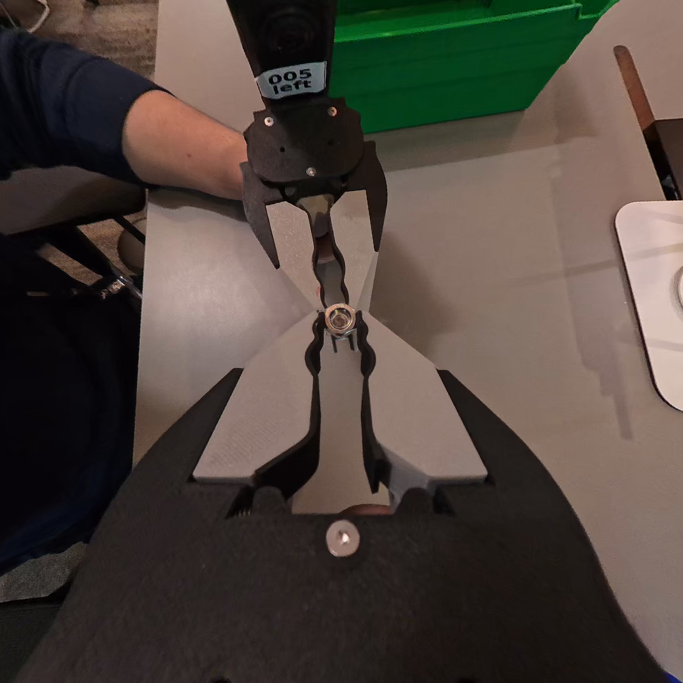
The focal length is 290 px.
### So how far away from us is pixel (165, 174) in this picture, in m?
I'd estimate 0.295 metres.

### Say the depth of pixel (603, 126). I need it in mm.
I'd say 343 millimetres.

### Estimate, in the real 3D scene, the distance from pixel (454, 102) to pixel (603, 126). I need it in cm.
19.1 centimetres

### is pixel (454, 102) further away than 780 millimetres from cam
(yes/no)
No

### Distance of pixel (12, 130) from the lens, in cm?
Depth: 27.0 centimetres.

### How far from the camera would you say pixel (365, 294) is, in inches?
The camera is 7.1 inches from pixel (365, 294).

